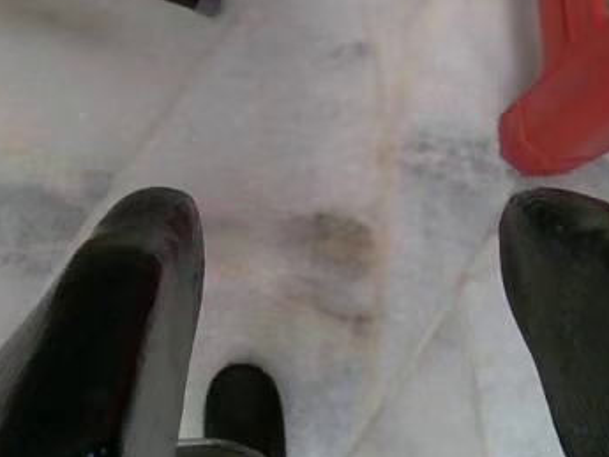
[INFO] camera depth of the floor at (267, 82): 698 mm.
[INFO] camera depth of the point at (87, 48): 692 mm.
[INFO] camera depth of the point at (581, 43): 556 mm.
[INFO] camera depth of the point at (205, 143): 688 mm.
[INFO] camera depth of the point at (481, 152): 699 mm.
